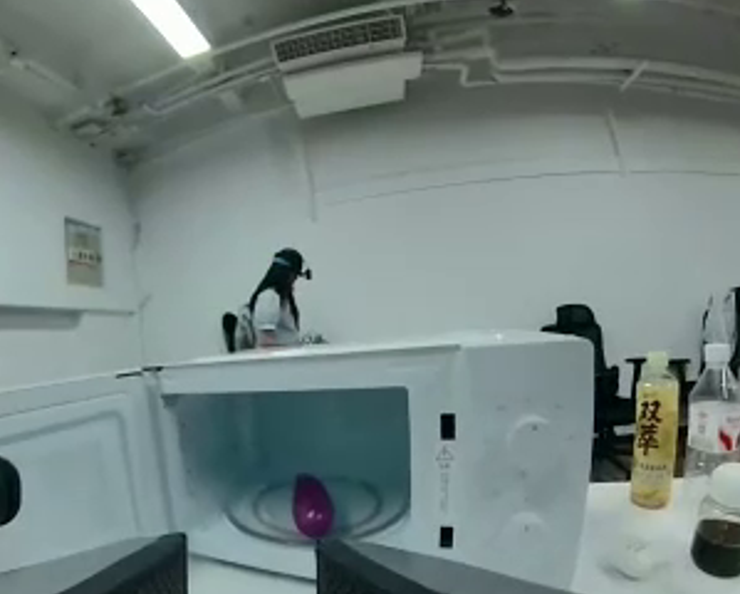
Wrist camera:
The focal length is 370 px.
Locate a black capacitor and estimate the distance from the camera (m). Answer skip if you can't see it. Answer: skip
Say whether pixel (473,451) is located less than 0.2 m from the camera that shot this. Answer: No.
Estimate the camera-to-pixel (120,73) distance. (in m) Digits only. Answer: 2.29
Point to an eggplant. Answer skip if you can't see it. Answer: (308,506)
